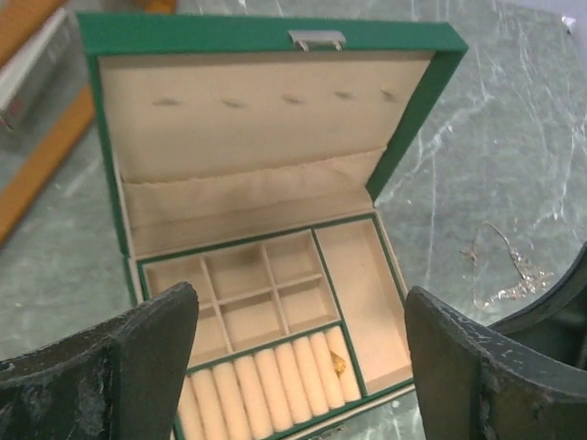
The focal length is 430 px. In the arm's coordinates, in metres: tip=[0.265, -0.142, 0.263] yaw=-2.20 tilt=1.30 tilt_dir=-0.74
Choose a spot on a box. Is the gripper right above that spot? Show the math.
Box: pixel (3, 100)
Going straight down, the gripper lands at: (209, 358)
Offset right in the image ≈ -0.176 m
Offset up in the image ≈ 0.181 m
Image right, in the arm's axes = (cos(yaw), sin(yaw)) = (cos(-2.20), sin(-2.20)) = (-0.589, -0.808)
Image up, in the arm's axes = (-sin(yaw), cos(yaw)) = (0.808, -0.589)
Move = offset right × image right + offset up × image up = -0.176 × (-0.589, -0.808) + 0.181 × (0.808, -0.589) = (0.250, 0.036) m
Goal = tip + move = (0.265, -0.142) + (0.250, 0.036) = (0.515, -0.106) m
Distance to move = √(0.250² + 0.036²) = 0.253 m
Lined up (within 0.02 m)? 0.253 ≥ 0.02, so no
